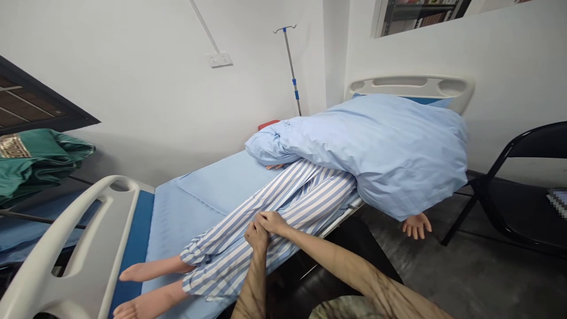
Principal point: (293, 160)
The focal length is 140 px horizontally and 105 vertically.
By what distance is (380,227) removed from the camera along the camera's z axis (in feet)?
3.376

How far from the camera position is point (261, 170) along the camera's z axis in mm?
896

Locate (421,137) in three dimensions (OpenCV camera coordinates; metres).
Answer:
(0.408, -0.096, 0.441)

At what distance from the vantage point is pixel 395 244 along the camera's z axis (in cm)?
95.6

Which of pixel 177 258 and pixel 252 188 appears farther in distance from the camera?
pixel 252 188

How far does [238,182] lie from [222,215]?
0.232 meters

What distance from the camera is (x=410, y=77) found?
3.197 ft

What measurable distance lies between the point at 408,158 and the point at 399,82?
1068 mm

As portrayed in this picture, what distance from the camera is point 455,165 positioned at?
0.430m

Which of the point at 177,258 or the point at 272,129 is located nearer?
the point at 177,258

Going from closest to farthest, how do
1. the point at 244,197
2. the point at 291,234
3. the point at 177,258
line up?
the point at 291,234 < the point at 177,258 < the point at 244,197

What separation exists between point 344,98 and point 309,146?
141.3 cm

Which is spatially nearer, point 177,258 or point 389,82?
point 177,258

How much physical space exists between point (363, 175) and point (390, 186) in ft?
0.287

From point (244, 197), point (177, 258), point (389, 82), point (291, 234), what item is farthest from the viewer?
point (389, 82)

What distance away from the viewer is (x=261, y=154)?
30.56 inches

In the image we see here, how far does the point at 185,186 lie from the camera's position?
0.877 metres

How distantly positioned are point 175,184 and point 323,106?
1.575 metres

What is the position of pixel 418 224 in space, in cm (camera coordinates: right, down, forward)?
(57.3, 38.9, 63.3)

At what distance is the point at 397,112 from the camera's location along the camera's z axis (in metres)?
0.515

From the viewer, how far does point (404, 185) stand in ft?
1.394

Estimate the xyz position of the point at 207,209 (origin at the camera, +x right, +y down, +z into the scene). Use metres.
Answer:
(-0.440, 0.332, 0.702)

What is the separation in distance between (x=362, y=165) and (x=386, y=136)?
14.8 centimetres
